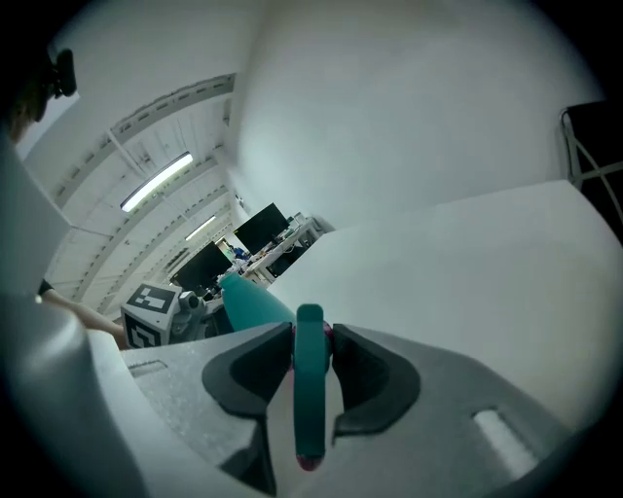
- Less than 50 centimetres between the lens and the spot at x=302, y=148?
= no
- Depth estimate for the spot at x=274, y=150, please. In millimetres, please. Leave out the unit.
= 1438
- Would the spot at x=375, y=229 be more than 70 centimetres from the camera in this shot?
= no
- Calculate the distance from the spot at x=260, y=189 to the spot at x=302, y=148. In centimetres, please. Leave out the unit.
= 129.6
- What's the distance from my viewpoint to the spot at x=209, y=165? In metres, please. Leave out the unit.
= 2.206
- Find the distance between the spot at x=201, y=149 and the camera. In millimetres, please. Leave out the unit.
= 1844
